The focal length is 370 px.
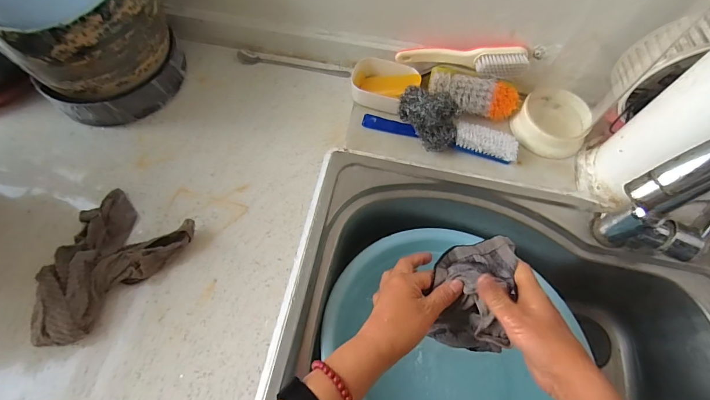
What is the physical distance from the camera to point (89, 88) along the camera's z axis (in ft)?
1.645

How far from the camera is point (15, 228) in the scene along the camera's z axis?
0.482m

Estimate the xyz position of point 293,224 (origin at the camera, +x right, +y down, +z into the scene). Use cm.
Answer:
(-8.5, 3.3, 51.1)

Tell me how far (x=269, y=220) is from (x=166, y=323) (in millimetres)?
176

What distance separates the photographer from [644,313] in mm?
584

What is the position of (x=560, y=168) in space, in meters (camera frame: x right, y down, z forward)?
(0.308, -0.048, 0.564)

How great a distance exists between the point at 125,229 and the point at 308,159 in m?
0.268

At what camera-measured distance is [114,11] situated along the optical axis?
1.452ft

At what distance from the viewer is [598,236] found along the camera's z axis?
51.9 cm

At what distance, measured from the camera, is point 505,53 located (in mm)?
558

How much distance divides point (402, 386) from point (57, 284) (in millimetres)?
469

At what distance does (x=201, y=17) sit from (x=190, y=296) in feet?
1.474

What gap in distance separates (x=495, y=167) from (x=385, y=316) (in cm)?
31.3

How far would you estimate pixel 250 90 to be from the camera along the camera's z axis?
0.605 metres

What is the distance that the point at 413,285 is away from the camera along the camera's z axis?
39.2 centimetres

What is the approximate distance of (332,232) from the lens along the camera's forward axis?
1.692 ft

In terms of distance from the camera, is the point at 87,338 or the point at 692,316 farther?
the point at 692,316

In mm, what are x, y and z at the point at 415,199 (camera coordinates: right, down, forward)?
(90, -2, 557)

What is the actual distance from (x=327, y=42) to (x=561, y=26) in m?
0.353

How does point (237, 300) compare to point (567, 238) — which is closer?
point (237, 300)
